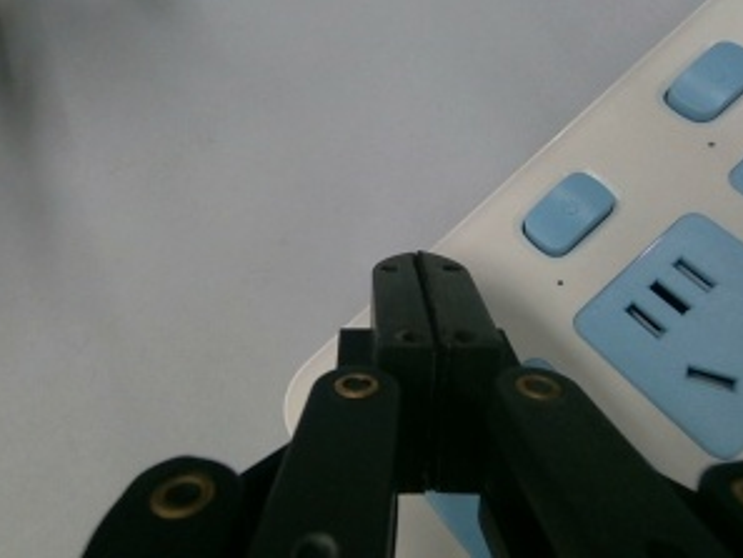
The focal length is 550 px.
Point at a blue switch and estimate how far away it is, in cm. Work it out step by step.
Location: (724, 73)
Edge pixels: (695, 63), (734, 102)
Size in the image = √((734 - 695)² + (102 - 63)²) = 55 px
Physical size ≈ 1.1 cm
Depth = focal length · physical size / size in the image = 550 · 1.1 / 55 = 11.0 cm
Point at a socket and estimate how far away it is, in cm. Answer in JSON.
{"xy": [709, 326], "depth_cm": 9.8}
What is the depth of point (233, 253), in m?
0.169
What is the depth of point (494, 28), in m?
0.171
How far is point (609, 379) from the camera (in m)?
0.099
